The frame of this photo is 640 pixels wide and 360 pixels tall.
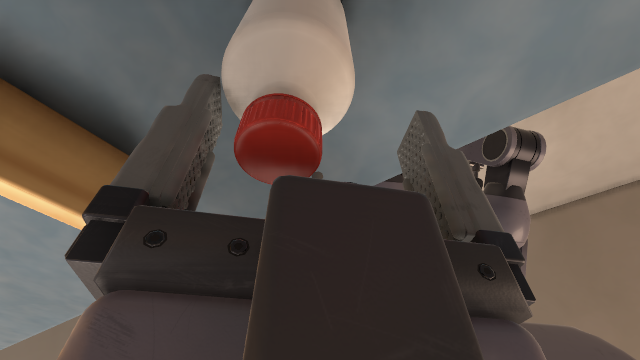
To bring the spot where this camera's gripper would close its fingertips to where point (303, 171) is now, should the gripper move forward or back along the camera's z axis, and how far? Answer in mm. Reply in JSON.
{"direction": "back", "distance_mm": 47}

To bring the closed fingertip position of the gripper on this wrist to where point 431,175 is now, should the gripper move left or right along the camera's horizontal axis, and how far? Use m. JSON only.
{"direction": "right", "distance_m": 0.046}

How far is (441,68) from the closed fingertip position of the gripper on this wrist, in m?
0.116

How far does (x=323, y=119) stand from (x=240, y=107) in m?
0.035

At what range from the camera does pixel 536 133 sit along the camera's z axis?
75.0cm

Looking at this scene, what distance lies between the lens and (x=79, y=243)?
0.073 meters

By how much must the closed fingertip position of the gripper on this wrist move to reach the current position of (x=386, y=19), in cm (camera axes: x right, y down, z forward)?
(4.4, -7.0, 3.8)

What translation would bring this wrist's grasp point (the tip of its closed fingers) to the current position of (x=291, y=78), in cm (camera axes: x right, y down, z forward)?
(-0.9, -0.6, -4.3)

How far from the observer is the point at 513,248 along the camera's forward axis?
0.310 feet

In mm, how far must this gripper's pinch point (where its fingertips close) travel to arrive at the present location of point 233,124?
118

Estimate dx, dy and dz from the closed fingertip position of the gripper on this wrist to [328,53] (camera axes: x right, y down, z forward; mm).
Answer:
(5, -18, -37)

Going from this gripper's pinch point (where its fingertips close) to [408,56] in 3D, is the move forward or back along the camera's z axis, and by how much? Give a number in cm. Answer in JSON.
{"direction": "forward", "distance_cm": 5.4}

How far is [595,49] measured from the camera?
8.09 inches

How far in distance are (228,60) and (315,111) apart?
0.045 metres

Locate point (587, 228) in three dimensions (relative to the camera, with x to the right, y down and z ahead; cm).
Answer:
(121.3, 22.0, 138.1)

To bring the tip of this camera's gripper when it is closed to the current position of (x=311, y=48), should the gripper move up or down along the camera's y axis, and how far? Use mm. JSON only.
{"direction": "up", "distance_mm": 18}

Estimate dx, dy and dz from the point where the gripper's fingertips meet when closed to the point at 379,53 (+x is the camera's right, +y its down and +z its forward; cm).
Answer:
(4.2, -5.5, 5.3)

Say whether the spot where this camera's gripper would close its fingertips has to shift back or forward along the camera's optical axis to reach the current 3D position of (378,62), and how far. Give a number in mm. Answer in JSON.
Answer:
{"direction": "forward", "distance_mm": 57}

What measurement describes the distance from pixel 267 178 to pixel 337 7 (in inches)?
4.11

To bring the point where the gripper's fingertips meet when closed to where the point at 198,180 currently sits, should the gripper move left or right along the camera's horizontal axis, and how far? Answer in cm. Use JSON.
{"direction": "left", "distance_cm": 4.7}
